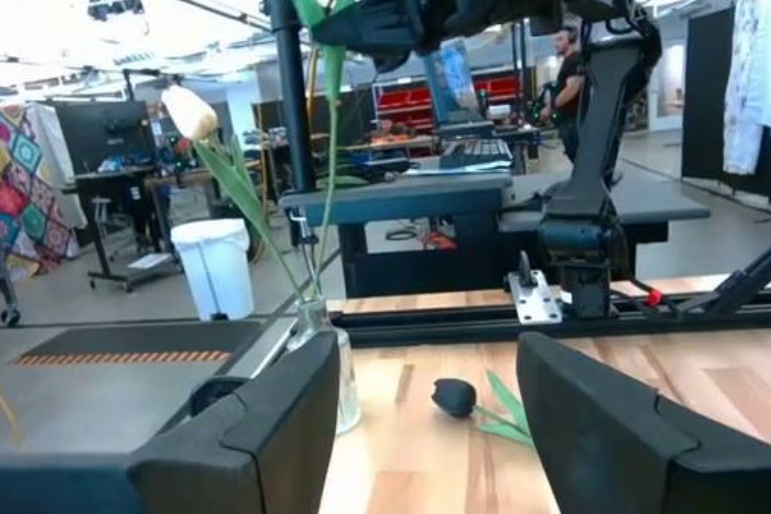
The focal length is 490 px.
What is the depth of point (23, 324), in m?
3.490
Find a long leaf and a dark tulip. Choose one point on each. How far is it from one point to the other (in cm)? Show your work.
Long leaf: at (508, 403), depth ~ 42.5 cm
Dark tulip: at (453, 396), depth ~ 45.1 cm
Difference across the image ~ 4.4 cm
Depth difference = 45.1 - 42.5 = 2.6 cm
Total distance = sqrt(difference across the image**2 + depth difference**2) = sqrt(4.4**2 + 2.6**2) = 5.1 cm
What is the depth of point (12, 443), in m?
2.051
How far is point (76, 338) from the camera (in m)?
3.112
